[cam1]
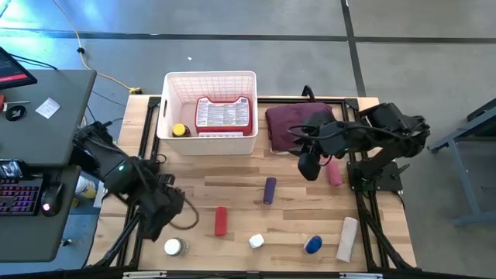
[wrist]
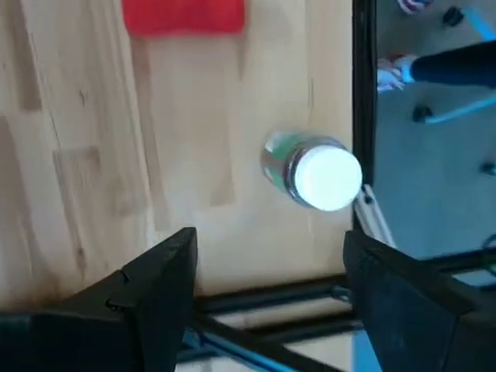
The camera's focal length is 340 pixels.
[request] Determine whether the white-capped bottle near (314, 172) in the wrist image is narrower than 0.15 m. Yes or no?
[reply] yes
